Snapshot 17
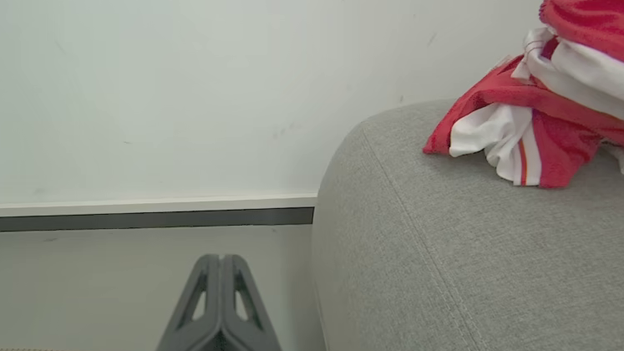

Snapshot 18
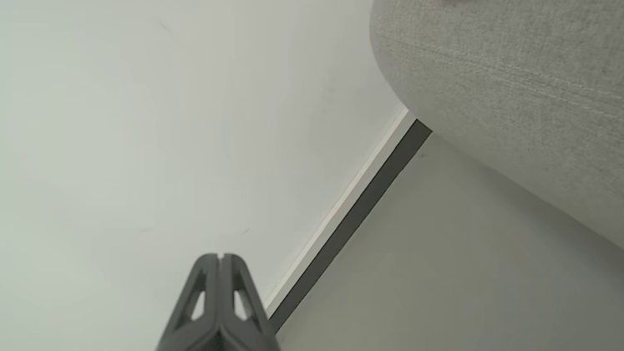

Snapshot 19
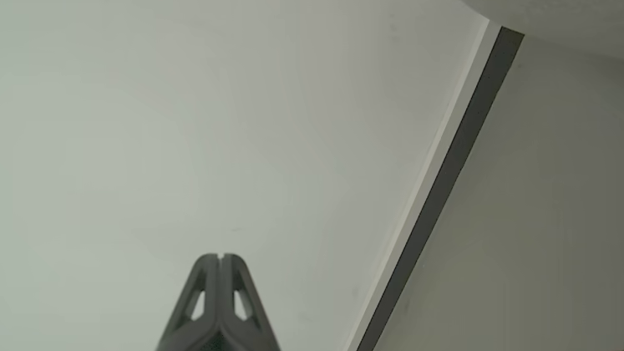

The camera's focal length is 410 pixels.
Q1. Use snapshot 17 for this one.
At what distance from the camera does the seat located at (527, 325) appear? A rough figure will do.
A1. Roughly 9 in.

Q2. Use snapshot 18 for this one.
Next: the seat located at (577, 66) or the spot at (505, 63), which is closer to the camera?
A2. The seat located at (577, 66).

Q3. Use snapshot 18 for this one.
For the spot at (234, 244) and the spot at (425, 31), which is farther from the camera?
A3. The spot at (234, 244).

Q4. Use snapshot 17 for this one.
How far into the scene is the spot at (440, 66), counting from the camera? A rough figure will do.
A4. Roughly 28 in.

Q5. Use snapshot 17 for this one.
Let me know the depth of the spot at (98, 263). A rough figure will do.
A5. Roughly 28 in.

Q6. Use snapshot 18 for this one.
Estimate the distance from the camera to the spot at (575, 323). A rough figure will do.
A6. Roughly 19 in.

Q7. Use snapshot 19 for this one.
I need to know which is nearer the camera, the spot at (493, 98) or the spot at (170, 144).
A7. The spot at (170, 144).

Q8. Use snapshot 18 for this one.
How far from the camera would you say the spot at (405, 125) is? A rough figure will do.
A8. Roughly 30 in.

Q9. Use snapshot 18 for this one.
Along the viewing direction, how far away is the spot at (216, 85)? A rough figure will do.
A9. Roughly 25 in.

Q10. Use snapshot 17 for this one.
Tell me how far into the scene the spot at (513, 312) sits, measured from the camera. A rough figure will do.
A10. Roughly 9 in.

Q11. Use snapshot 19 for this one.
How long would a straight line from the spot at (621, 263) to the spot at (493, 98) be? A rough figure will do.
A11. Roughly 13 in.

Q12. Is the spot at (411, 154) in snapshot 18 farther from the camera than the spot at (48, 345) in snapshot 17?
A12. Yes.

